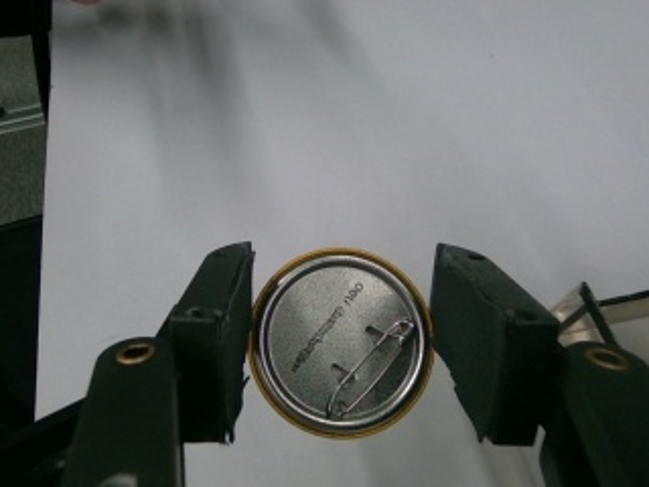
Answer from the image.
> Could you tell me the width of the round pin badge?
3.5cm
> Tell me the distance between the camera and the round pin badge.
8.5cm
